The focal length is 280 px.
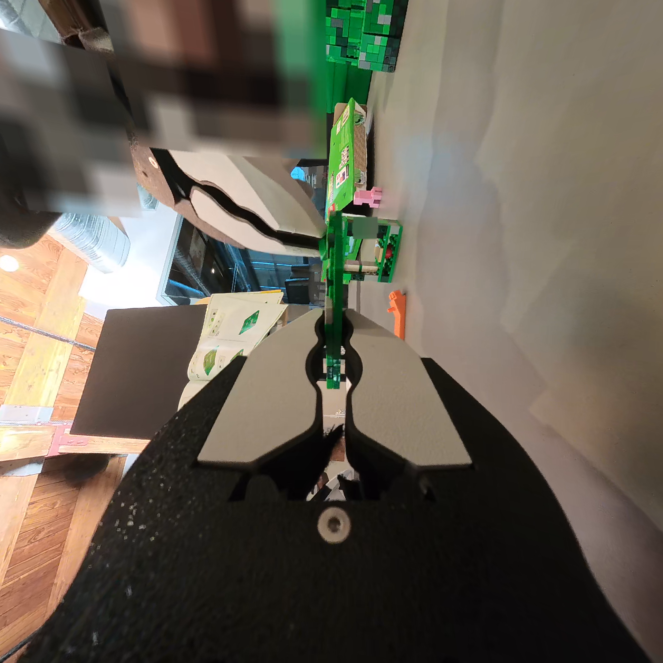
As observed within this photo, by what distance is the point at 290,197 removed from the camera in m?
0.12

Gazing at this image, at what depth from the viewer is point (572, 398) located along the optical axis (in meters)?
0.09

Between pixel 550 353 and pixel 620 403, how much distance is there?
2.7 centimetres

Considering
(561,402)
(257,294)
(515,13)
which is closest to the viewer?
(561,402)

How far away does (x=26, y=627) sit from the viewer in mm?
2702

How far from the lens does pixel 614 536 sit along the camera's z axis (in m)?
0.08

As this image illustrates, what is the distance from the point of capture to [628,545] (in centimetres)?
7.4

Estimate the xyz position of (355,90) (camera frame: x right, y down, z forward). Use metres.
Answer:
(0.051, -0.514, 0.594)

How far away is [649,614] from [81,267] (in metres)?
3.88

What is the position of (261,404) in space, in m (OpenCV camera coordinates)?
(-0.020, 0.020, 0.078)

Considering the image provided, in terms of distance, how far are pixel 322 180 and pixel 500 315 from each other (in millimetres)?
4564

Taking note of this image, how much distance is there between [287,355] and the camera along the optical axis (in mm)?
96

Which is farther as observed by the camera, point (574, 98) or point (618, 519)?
point (574, 98)

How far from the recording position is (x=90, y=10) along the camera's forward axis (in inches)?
110.32

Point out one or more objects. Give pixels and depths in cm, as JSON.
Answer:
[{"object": "booklet", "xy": [233, 330], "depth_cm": 55.8}, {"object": "pink pig", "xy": [369, 197], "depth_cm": 41.6}, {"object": "green box", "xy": [342, 157], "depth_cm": 50.3}]

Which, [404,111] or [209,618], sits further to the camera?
[404,111]

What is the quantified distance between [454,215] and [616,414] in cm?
14.4

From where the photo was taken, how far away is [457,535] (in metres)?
0.05
